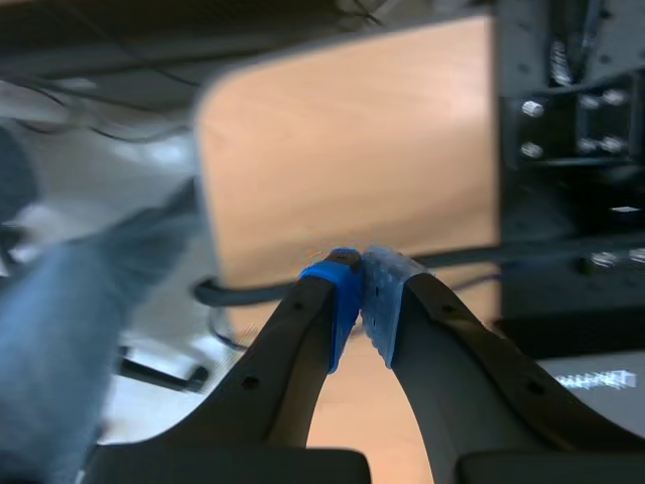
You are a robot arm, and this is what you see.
What is the true 3D distance from the spot at (502,327) to the spot at (465,207)? Reply in plain English.
~10.7 centimeters
From the camera's point of view, which is nearer: the spot at (139,288) or the spot at (134,165)? Reply in plain English.
Looks like the spot at (139,288).
What's the distance between the spot at (184,104) and the spot at (189,379)? Reply in plain English.
roughly 79.6 centimeters
Estimate the camera's range to the spot at (359,203). Reply in plain English.
The camera is 33.2 centimeters from the spot at (359,203).
the spot at (189,379) vs the spot at (502,327), which is further away
Reply in plain English.
The spot at (189,379), it's more distant.
Relative to the camera, is the spot at (184,104) farther off than the spot at (465,207)?
yep
